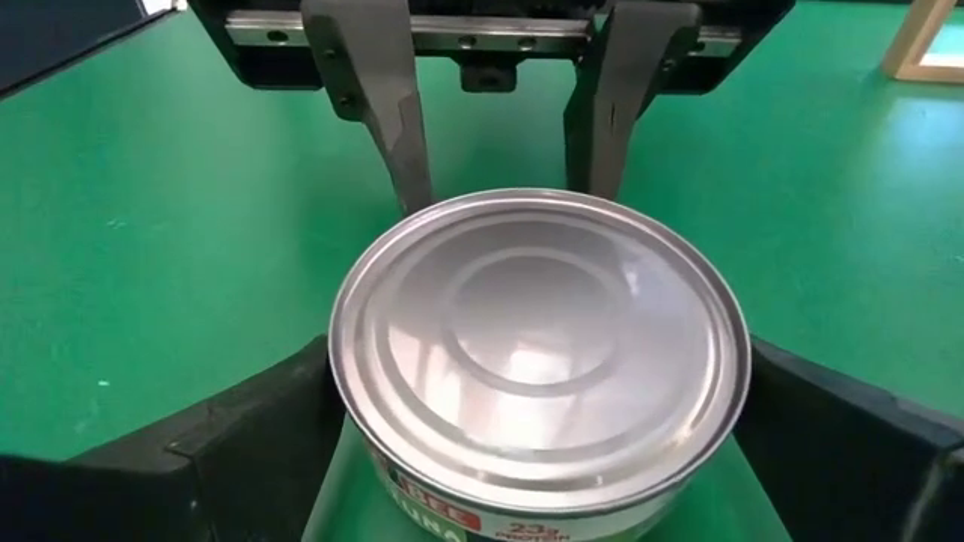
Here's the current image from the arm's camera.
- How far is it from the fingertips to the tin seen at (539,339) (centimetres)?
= 1.9
